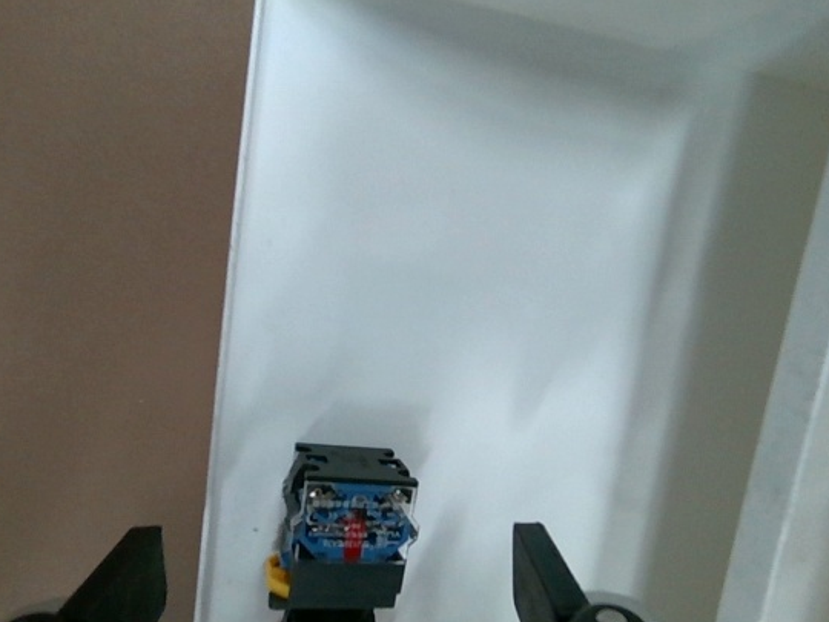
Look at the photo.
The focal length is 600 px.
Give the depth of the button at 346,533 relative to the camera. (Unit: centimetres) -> Around 18.3 cm.
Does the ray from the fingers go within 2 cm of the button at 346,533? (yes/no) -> yes
